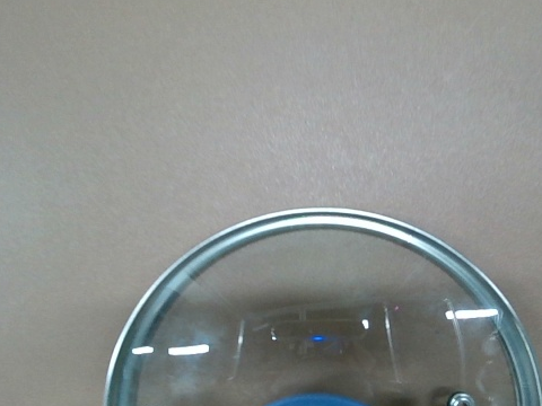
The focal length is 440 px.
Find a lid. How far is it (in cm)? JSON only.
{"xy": [346, 302], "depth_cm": 17.4}
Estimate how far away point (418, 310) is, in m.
0.17
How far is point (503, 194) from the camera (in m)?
0.17
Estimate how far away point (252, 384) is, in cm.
17.6
